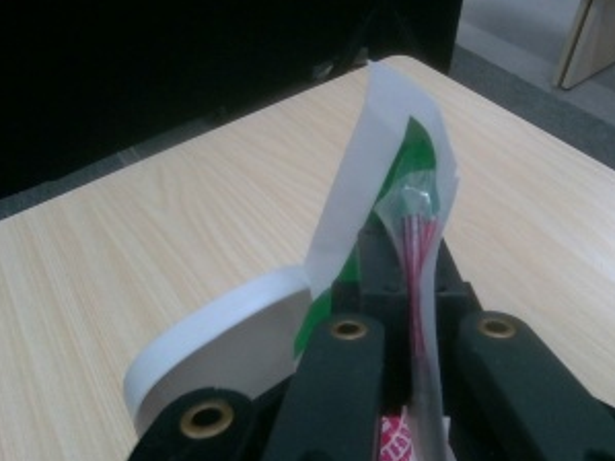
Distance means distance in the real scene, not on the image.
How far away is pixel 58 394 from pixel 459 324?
32.0 centimetres

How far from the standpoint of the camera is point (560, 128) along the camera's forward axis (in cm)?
140.0

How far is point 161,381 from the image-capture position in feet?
0.403

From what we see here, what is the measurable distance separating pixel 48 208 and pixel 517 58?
1.788 metres

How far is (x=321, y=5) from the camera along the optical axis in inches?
39.28

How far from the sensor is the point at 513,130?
44.7cm

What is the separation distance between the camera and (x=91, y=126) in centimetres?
87.9

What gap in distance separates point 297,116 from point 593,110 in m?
1.410

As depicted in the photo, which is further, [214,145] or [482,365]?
[214,145]

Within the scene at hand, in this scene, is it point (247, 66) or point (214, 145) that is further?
point (247, 66)

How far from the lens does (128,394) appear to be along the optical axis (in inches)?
4.97

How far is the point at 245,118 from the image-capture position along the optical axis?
50.0cm

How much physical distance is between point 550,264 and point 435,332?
1.021ft

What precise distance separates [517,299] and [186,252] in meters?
0.265

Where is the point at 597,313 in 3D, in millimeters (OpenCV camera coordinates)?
(211, 61, 304)

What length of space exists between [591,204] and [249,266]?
11.87 inches

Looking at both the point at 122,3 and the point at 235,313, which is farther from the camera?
the point at 122,3

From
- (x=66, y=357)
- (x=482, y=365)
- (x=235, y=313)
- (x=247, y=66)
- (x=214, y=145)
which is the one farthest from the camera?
(x=247, y=66)

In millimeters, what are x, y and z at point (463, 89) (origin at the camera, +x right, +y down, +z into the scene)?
(183, -164, 503)

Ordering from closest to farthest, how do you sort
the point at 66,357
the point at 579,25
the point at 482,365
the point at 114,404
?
the point at 482,365, the point at 114,404, the point at 66,357, the point at 579,25

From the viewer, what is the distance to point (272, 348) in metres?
0.137

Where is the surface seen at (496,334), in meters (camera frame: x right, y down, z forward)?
(0.029, 0.016, 0.067)

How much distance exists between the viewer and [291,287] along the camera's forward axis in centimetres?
12.6
